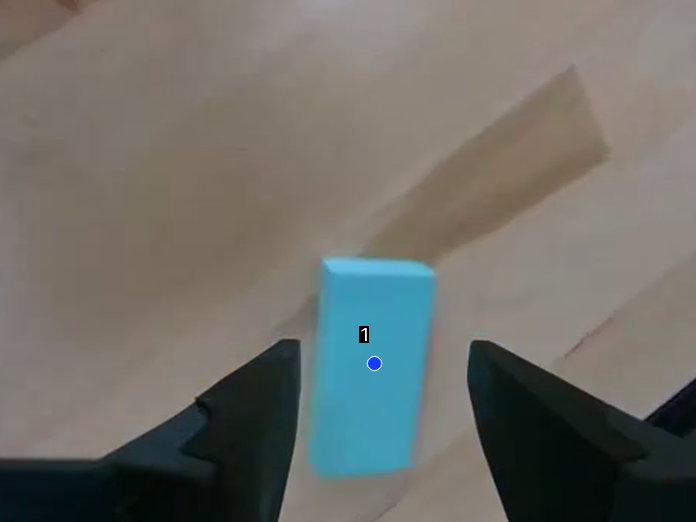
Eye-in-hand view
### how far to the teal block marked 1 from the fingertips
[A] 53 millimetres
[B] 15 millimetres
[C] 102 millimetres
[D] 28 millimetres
[D]

